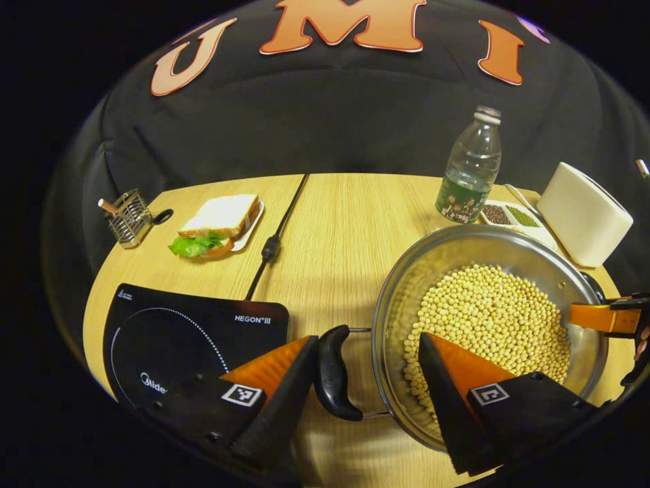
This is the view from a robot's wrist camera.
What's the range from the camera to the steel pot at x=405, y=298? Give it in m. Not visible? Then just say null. 0.183m.
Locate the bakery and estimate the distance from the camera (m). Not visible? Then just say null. null
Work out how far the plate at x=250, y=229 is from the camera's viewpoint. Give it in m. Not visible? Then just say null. 0.323m.
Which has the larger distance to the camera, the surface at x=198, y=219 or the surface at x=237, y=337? The surface at x=198, y=219.
